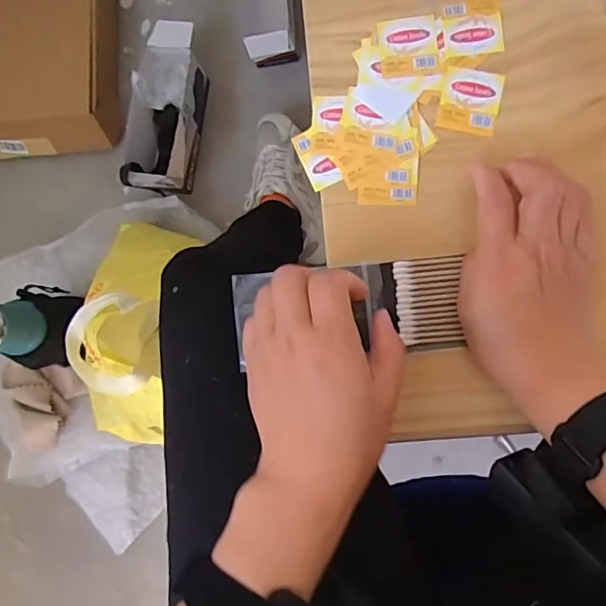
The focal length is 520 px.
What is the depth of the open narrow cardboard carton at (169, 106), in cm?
87.1
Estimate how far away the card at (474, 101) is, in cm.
34.9
